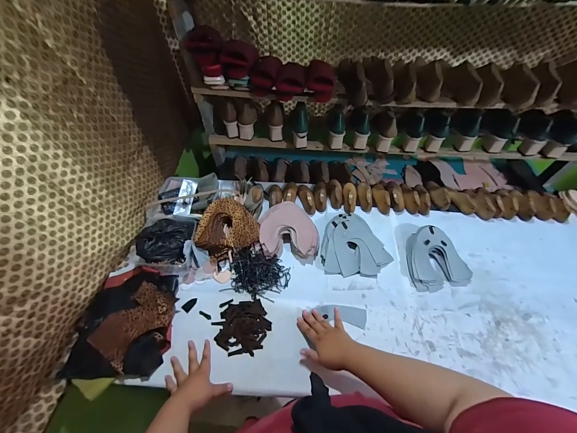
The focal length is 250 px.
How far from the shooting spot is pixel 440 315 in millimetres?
686

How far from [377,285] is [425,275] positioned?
0.472 ft

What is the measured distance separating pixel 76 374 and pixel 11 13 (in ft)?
2.49

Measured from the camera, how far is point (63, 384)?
645 millimetres

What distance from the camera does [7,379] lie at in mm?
497

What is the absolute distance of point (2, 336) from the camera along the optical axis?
1.537 feet

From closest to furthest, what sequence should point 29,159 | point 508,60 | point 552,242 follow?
point 29,159, point 552,242, point 508,60

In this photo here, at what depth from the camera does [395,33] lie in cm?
95.6

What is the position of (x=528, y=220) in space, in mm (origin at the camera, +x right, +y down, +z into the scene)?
(836, 12, 867)

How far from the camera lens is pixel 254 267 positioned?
0.73 meters

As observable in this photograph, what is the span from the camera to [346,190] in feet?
3.03

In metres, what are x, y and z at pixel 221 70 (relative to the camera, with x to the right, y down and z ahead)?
(-0.199, -0.434, 0.741)

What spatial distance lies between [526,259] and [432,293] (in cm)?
36.3

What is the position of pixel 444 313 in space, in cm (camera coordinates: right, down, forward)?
(43.1, 26.9, 69.0)

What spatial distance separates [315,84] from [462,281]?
736 mm

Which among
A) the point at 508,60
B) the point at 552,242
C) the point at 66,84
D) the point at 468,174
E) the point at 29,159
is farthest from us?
the point at 468,174

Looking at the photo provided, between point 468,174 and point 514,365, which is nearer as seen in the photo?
point 514,365

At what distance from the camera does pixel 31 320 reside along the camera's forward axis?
522 millimetres

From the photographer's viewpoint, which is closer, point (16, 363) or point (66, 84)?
point (16, 363)

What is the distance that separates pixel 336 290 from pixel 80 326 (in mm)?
691

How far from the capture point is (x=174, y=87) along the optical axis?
106.7cm

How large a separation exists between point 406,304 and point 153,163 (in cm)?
95.6

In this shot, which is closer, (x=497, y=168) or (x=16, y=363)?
(x=16, y=363)
